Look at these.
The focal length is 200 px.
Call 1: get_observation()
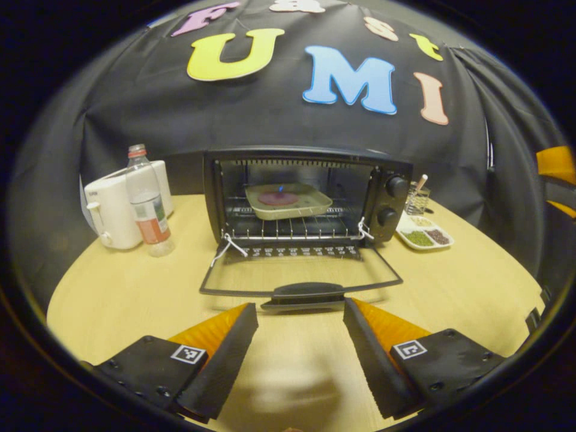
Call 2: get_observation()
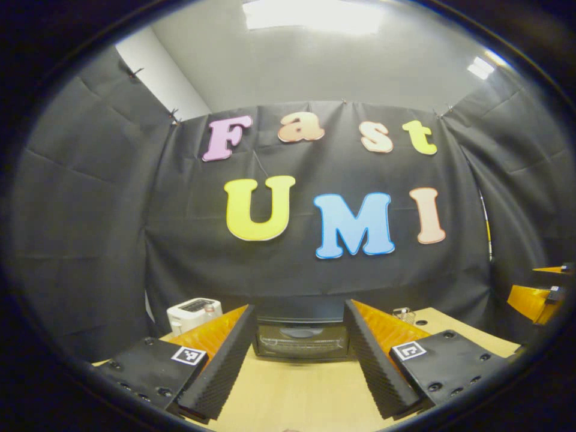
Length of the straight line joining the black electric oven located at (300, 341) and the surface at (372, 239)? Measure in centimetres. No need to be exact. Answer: 58 centimetres
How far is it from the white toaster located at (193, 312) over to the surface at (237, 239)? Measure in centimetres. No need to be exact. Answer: 43 centimetres
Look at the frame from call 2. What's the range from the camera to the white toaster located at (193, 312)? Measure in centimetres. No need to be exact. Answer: 52 centimetres
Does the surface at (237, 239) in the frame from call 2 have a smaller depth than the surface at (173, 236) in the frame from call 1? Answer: no
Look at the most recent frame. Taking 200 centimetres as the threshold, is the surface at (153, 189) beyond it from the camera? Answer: no
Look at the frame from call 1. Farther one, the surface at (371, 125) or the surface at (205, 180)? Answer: the surface at (371, 125)
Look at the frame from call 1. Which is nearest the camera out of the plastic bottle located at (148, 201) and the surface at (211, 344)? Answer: the surface at (211, 344)
